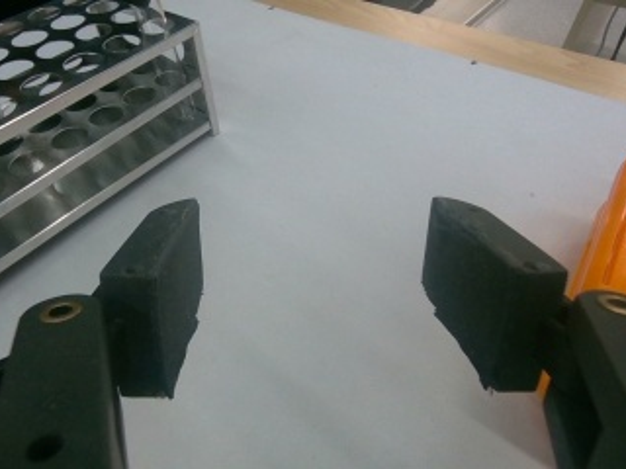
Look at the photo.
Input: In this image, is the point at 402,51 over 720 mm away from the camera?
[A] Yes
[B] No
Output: [B]
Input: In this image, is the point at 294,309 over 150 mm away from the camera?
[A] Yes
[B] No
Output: [A]
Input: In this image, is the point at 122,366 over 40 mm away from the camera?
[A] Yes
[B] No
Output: [A]
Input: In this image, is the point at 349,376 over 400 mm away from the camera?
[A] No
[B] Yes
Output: [A]
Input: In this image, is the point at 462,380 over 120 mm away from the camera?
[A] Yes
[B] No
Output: [A]
